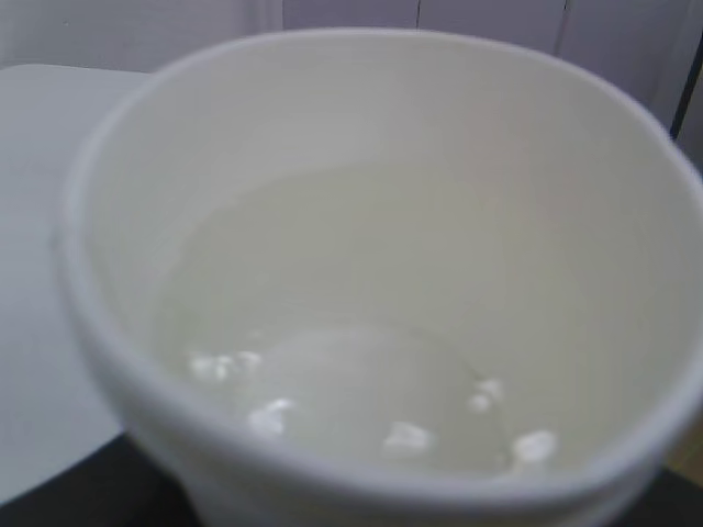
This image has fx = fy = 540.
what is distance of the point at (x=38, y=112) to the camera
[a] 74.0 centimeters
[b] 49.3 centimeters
b
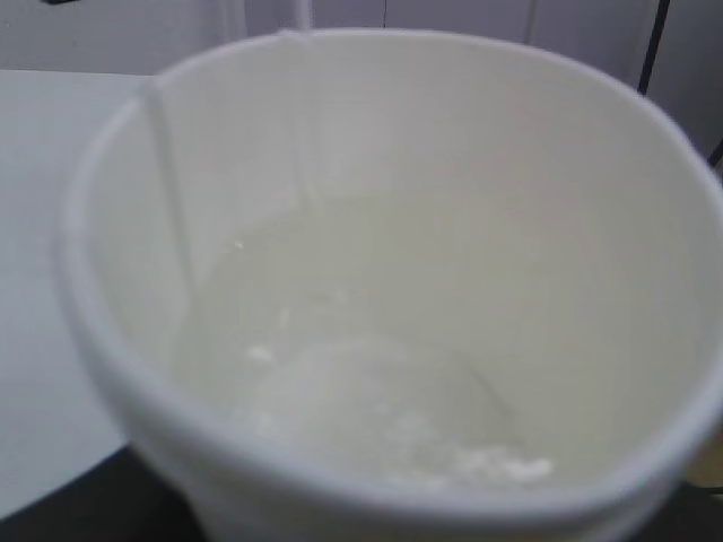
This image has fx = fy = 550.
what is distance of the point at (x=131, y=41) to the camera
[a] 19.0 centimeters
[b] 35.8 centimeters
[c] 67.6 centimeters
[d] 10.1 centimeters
c
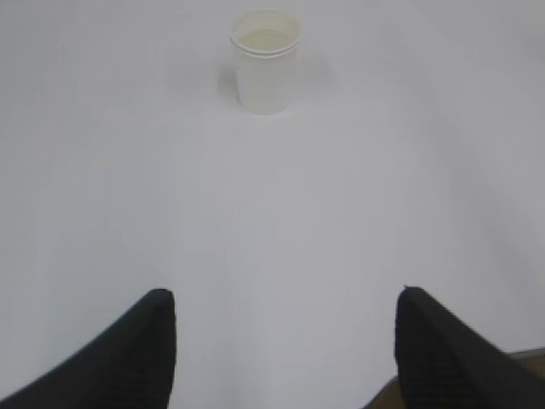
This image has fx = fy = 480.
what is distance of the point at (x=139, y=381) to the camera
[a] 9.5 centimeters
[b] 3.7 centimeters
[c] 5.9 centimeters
a
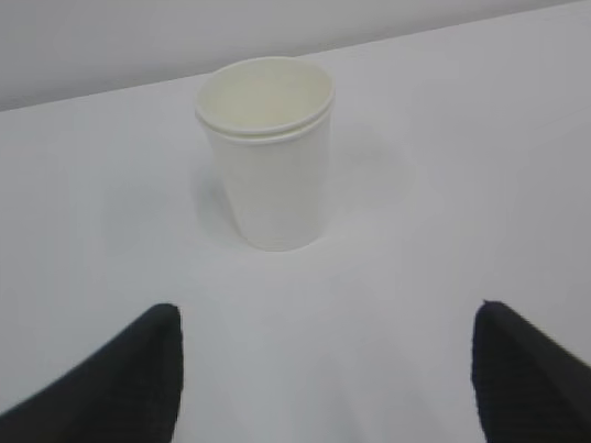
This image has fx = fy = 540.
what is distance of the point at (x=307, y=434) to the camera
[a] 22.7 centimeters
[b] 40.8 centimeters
a
